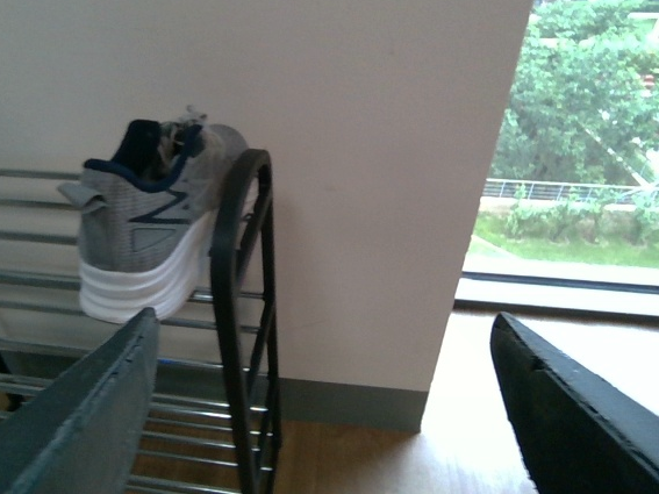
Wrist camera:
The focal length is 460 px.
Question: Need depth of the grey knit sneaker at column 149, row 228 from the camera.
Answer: Approx. 32.7 centimeters

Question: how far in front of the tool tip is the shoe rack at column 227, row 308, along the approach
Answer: Approx. 17.0 centimeters

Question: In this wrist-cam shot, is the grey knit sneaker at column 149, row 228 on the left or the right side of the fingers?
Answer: Left

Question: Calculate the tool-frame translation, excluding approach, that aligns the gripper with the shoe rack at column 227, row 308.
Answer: 5.0 centimeters to the left, 14.2 centimeters down

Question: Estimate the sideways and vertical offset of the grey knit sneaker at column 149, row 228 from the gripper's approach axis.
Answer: 10.6 centimeters to the left, 9.9 centimeters down

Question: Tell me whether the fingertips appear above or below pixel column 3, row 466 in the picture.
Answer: Above

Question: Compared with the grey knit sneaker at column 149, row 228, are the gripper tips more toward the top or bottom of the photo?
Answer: Bottom

